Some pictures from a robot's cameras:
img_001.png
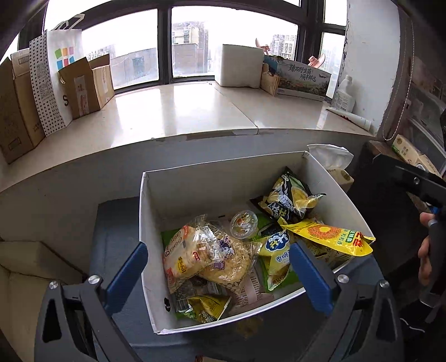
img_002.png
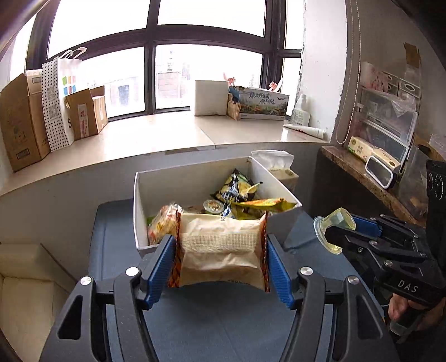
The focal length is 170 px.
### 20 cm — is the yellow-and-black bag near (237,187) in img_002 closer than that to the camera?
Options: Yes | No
No

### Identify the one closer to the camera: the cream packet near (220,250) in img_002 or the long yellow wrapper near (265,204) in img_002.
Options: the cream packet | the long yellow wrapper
the cream packet

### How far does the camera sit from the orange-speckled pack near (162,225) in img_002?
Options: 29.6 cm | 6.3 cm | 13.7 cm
29.6 cm

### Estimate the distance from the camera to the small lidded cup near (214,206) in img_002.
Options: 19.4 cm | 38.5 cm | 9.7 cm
38.5 cm

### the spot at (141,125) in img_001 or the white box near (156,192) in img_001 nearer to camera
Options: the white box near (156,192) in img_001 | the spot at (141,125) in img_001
the white box near (156,192) in img_001

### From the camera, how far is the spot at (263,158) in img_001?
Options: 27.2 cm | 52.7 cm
27.2 cm

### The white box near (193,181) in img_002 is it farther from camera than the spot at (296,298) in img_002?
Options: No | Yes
Yes

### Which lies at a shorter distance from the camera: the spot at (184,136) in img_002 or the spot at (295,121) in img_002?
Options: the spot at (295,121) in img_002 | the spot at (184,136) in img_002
the spot at (184,136) in img_002

